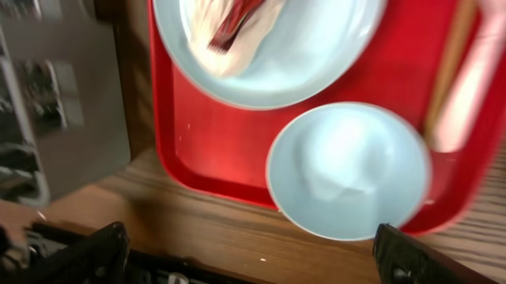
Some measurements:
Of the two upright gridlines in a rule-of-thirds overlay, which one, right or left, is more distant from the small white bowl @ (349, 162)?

Left.

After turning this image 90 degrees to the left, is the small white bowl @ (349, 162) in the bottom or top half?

Top.

